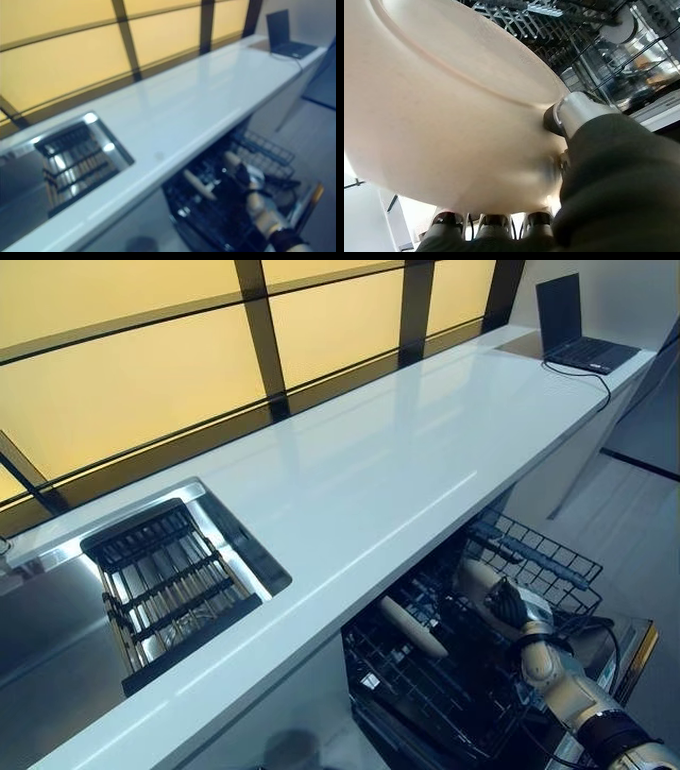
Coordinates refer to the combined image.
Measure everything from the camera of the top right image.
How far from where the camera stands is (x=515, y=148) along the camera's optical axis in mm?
93

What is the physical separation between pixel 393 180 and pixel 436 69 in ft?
0.14

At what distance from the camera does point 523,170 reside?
0.308ft

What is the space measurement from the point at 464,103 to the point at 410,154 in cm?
2.7

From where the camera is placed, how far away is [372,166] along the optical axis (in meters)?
0.08

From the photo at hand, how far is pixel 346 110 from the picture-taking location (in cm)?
7.4

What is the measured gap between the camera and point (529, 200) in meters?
0.10

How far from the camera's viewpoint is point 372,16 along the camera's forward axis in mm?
84

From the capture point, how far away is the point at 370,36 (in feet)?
0.26

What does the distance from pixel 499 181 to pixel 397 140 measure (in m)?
0.04

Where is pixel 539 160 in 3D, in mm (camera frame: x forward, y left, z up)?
(99, -13, -16)

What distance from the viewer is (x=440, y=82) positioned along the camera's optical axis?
0.279 feet

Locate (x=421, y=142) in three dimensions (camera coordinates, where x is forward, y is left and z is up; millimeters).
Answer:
(80, 33, -6)

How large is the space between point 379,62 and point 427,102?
21mm
